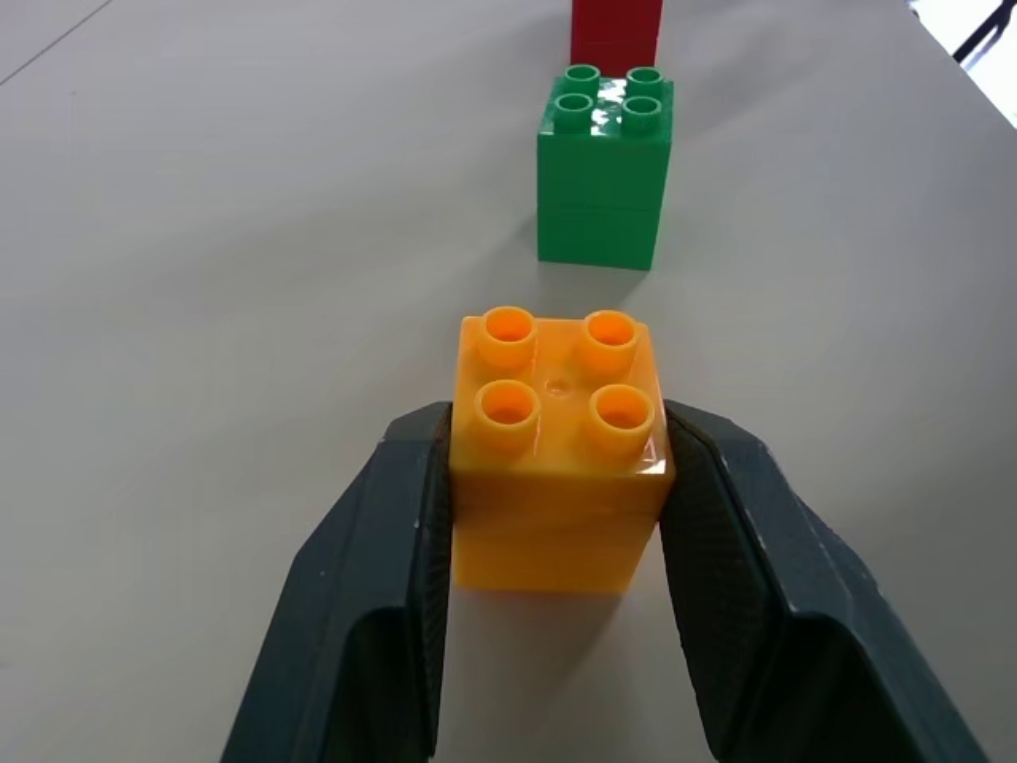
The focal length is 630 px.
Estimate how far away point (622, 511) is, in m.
0.09
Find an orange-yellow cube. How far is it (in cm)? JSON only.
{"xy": [560, 457], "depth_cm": 8.4}
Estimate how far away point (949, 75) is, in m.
0.23
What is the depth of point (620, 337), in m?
0.10
